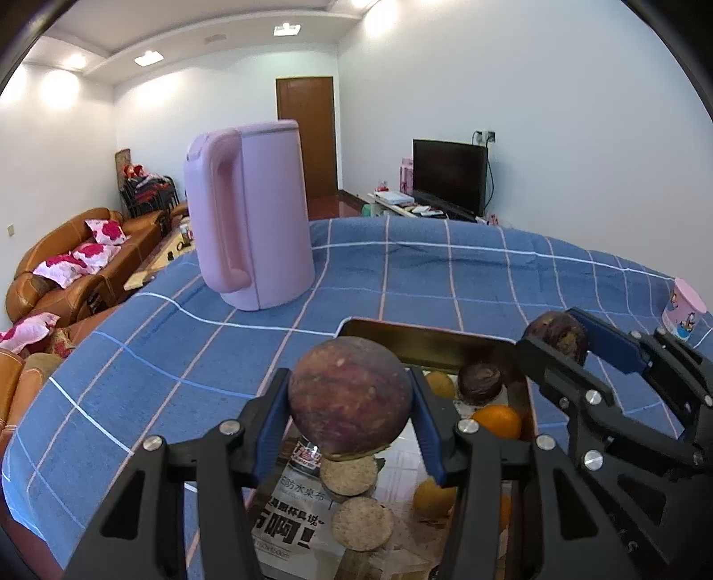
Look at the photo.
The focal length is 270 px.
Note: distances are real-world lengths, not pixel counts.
distance between the spot at column 353, row 457 and the spot at column 312, row 138: 4393 millimeters.
the spot at column 353, row 457 distance to camera: 85 millimeters.
which farther the spot at column 536, row 207 vs the spot at column 456, row 333: The spot at column 536, row 207.
greater camera distance (the spot at column 279, row 427, the spot at column 451, row 164): The spot at column 451, row 164.
est. distance the spot at column 451, row 164 to the spot at column 279, row 427: 1859 millimeters.
